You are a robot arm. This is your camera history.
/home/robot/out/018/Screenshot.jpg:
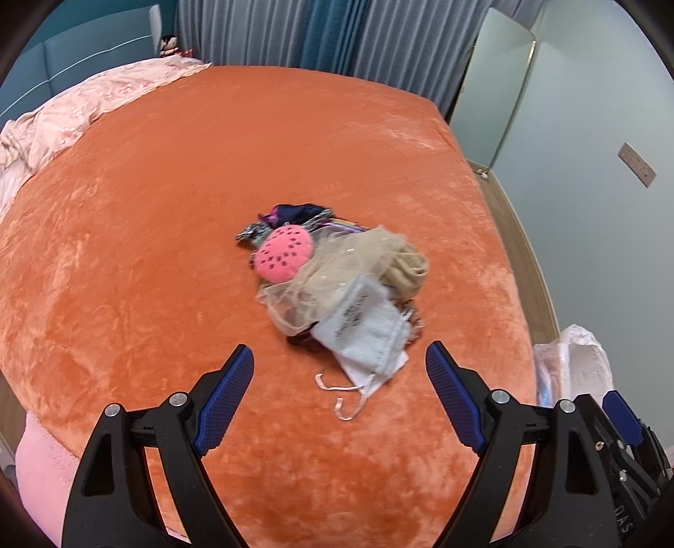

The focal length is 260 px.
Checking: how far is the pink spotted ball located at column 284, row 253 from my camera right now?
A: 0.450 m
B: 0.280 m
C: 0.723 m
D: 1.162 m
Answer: B
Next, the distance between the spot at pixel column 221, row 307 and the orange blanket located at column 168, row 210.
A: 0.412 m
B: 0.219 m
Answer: B
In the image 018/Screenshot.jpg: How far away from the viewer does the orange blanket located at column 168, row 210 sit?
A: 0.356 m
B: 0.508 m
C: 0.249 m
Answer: A
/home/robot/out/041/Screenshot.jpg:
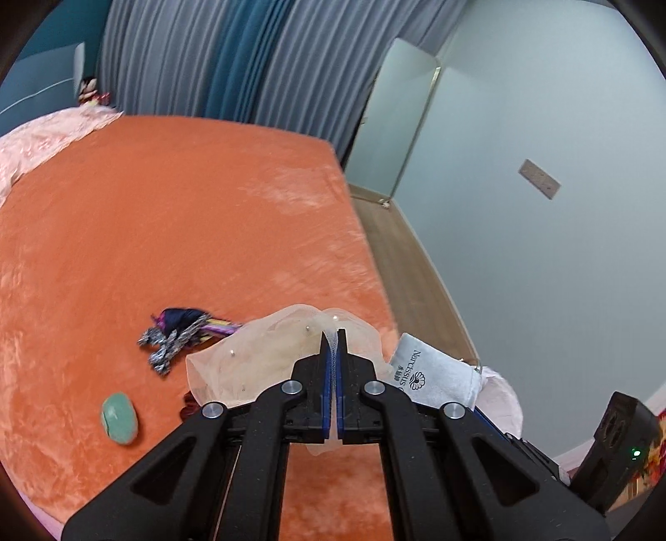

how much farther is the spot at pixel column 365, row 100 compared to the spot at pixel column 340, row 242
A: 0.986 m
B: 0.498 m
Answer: A
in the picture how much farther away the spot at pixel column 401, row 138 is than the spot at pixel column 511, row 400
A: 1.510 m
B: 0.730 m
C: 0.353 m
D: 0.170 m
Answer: A
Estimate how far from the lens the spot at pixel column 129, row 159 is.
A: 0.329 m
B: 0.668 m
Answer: B
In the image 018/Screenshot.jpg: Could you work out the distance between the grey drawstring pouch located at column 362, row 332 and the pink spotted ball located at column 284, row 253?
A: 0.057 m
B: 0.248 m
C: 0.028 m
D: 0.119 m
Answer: D
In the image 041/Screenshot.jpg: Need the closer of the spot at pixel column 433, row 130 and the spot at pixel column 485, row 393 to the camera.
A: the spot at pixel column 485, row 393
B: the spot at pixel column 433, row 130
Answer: A
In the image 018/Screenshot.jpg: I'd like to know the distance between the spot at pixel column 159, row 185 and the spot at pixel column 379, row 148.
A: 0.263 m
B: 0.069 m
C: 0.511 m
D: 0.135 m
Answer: C
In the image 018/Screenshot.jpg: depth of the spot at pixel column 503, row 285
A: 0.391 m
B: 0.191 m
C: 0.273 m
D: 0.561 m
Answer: A
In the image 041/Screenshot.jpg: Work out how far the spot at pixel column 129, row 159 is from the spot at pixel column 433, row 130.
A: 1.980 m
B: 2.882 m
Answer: A
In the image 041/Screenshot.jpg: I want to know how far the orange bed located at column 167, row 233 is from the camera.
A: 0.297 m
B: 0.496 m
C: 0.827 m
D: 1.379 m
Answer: B
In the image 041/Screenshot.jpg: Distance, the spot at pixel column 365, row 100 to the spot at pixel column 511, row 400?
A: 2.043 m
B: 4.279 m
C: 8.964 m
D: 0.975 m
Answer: A
